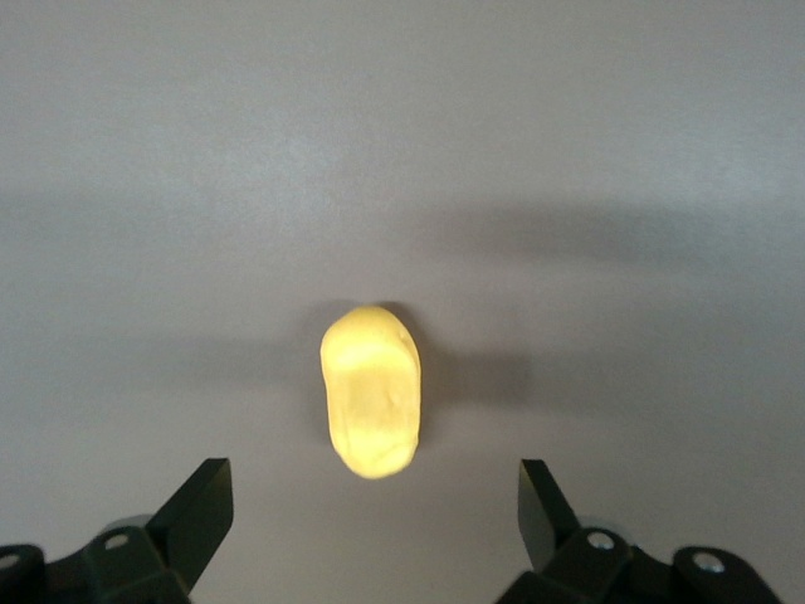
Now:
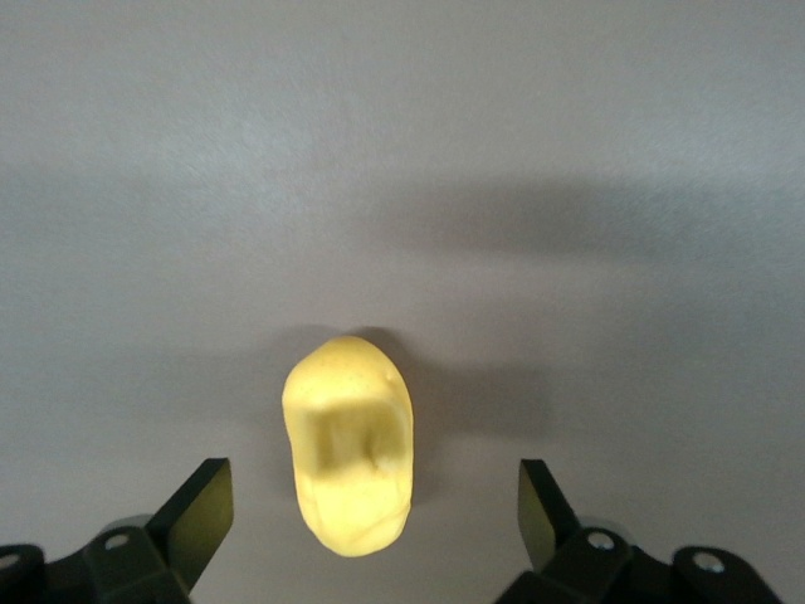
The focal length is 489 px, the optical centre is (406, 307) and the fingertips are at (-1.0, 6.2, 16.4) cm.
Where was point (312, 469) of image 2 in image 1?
[343, 403]
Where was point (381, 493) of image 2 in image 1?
[396, 424]
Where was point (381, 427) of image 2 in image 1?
[397, 373]
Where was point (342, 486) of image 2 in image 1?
[366, 416]
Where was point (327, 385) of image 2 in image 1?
[356, 341]
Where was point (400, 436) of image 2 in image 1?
[411, 382]
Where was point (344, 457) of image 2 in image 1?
[368, 395]
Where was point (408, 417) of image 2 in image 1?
[417, 369]
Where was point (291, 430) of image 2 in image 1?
[326, 375]
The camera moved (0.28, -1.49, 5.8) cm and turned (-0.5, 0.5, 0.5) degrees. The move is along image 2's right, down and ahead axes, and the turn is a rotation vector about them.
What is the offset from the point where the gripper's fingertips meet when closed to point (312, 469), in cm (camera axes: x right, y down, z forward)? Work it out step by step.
Match in image 1: (343, 403)
Lens distortion: small
Corrected for the turn = (343, 403) rotated by (0.5, -0.5, -0.5) degrees = (340, 399)
Shift in y = 399 - 469 = -70 px
Pixels from centre = 399 - 307 = 92 px
Depth = (focal length * move down - pixels from centre * move ahead) / shift = (489 * (-1.49) - 92 * 5.8) / (-70) = (-728.61 - 533.6) / (-70) = -1262.21 / (-70) = 18.0 cm
Right of the camera = (x - centre x) * depth / focal length = (312 - 406) * 18.0 / 489 = -3.5 cm
Down from the camera = (y - centre y) * depth / focal length = (469 - 307) * 18.0 / 489 = 6.0 cm
Offset = (right, down, depth) - fingertips = (-3.5, 6.0, 18.0) - (-1.0, 6.2, 16.4) = (-2.5, -0.2, 1.6) cm
If I closed now, would that point be between the fingertips? no
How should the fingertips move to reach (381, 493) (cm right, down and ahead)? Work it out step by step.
Match in image 1: (396, 424)
Lens distortion: small
Corrected for the turn = (396, 424) rotated by (0.5, -0.5, -0.5) degrees = (393, 420)
Shift in y = 420 - 493 = -73 px
Pixels from centre = 420 - 307 = 113 px
Depth = (focal length * move down - pixels from centre * move ahead) / shift = (489 * (-1.49) - 113 * 5.8) / (-73) = (-728.61 - 655.4) / (-73) = -1384.01 / (-73) = 19.0 cm
Right of the camera = (x - centre x) * depth / focal length = (381 - 406) * 19.0 / 489 = -1.0 cm
Down from the camera = (y - centre y) * depth / focal length = (493 - 307) * 19.0 / 489 = 7.2 cm
Offset = (right, down, depth) - fingertips = (-1.0, 7.2, 19.0) - (-1.0, 6.2, 16.4) = (0.0, 1.0, 2.6) cm
If I closed now, would that point be between the fingertips? no
